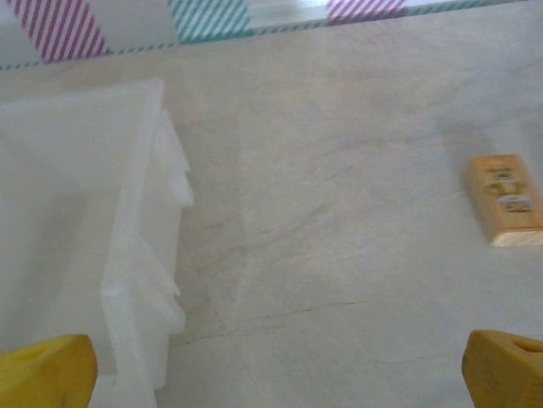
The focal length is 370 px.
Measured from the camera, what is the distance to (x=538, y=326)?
181 mm

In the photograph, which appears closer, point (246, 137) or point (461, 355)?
point (461, 355)

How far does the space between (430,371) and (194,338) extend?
0.398 feet

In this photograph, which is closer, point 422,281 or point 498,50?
point 422,281

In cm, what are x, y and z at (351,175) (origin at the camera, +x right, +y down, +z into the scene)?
(5.6, -2.0, 26.1)

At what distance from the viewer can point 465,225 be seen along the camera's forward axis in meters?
0.223

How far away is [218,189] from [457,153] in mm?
171

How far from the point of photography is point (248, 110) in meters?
0.324

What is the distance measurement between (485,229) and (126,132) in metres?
0.228

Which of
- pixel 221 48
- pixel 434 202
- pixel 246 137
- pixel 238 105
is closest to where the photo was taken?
pixel 434 202

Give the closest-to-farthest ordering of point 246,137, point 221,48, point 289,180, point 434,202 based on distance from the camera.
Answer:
point 434,202 → point 289,180 → point 246,137 → point 221,48

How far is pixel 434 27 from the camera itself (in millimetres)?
372

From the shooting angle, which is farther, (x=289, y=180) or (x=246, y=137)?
(x=246, y=137)

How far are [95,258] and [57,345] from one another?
172 mm

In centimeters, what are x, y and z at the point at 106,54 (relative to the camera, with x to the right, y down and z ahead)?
(-20.1, -18.2, 45.4)

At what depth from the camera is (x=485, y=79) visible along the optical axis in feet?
1.015

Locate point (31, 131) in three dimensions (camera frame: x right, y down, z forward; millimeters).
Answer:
(-150, -46, 232)

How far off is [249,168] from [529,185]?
180 millimetres

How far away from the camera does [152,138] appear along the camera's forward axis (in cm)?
19.3

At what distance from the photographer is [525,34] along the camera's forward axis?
13.53 inches

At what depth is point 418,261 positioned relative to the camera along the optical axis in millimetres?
212

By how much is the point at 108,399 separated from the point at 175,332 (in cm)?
5.8

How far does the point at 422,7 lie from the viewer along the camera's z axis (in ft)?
1.364
